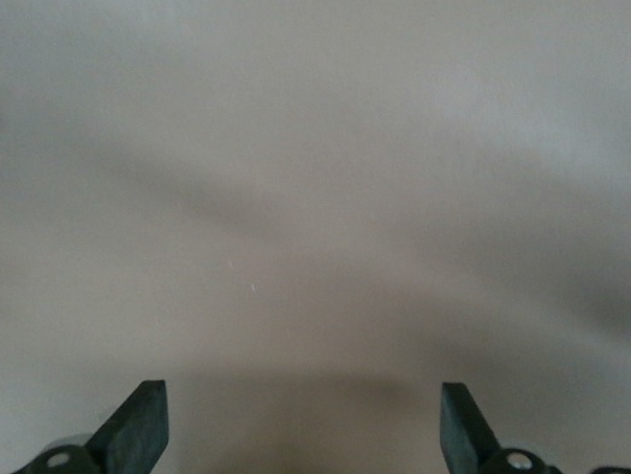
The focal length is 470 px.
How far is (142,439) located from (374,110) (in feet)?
0.87

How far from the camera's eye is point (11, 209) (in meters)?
0.36

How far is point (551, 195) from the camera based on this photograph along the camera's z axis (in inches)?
13.71

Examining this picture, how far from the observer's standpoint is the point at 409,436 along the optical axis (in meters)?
0.41

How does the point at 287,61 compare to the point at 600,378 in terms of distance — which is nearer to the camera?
the point at 287,61

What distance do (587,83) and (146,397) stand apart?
1.136ft

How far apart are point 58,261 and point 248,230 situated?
152 millimetres

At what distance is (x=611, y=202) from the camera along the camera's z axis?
349 millimetres

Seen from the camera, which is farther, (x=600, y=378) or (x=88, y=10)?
(x=600, y=378)

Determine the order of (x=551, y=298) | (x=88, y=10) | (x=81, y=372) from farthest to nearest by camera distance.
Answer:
(x=81, y=372)
(x=551, y=298)
(x=88, y=10)

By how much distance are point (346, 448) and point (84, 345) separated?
0.790 feet

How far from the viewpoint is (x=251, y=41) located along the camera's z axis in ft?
1.06

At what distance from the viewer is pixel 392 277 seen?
369 mm

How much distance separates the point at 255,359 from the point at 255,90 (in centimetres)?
21.4

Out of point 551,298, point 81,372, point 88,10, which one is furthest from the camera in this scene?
point 81,372

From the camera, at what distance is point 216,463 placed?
0.42m

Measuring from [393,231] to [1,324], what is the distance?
0.33 metres

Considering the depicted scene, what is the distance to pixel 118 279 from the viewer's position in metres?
0.37

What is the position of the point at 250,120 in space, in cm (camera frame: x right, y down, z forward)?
(-4.7, -8.4, 33.8)

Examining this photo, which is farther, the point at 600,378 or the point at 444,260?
the point at 600,378

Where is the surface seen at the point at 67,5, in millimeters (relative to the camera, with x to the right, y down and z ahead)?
(-168, -157, 319)

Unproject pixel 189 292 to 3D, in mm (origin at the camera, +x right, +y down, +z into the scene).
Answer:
(-100, 44, 376)

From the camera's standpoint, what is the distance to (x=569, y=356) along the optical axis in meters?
0.39
